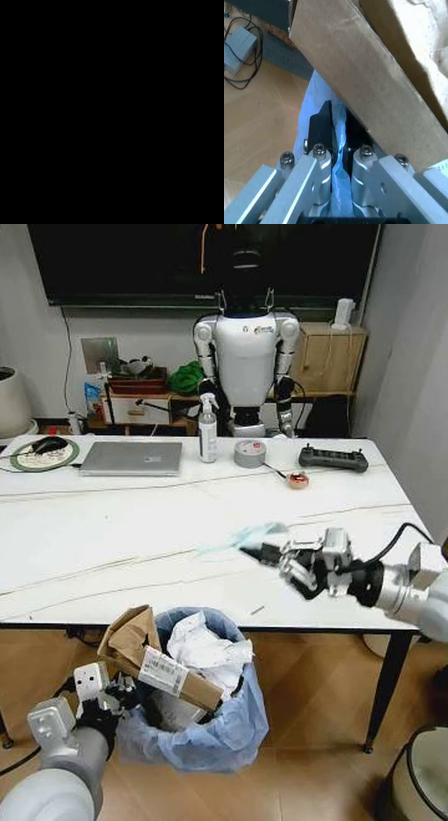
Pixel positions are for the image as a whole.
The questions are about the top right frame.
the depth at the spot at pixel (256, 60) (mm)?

986 millimetres

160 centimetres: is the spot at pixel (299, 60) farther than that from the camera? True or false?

False

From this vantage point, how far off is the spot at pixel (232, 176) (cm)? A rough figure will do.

71 centimetres

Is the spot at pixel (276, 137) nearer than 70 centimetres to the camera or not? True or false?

False

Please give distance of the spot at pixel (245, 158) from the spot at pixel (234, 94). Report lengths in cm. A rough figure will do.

29 centimetres

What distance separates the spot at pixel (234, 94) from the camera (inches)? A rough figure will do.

33 inches

